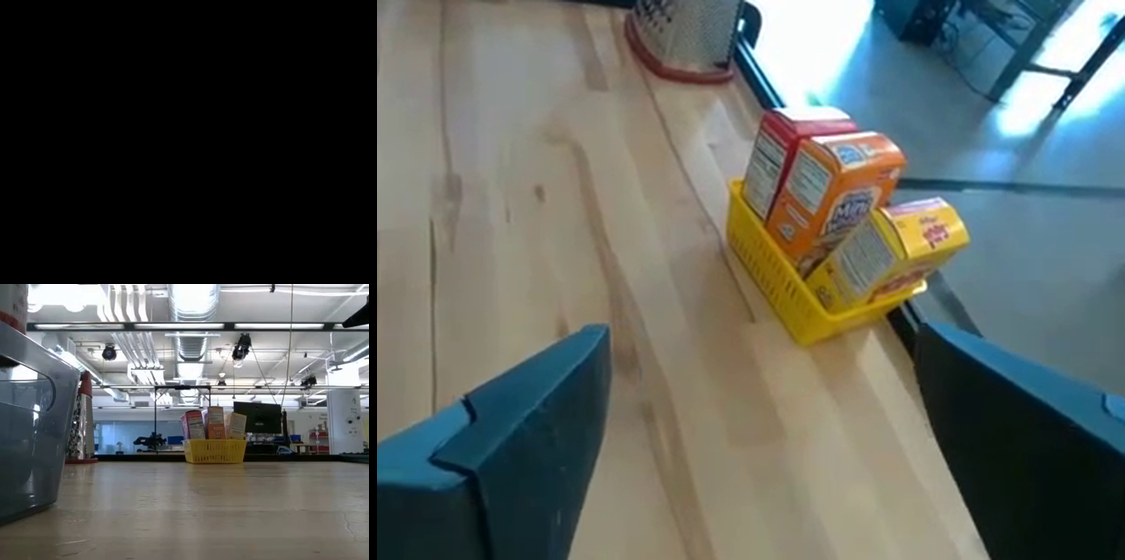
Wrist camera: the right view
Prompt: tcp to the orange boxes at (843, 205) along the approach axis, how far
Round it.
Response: About 31 cm.

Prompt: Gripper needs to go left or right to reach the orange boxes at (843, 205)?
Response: Right.

